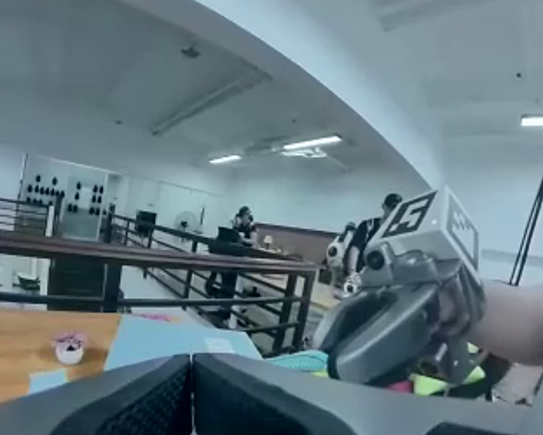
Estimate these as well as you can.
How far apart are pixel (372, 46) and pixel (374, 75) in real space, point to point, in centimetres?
32cm.
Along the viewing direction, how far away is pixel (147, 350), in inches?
17in.
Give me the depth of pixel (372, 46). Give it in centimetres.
223cm.
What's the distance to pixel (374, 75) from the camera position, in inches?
87in.
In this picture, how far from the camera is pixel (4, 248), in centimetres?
56cm.
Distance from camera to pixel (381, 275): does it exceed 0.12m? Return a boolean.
True
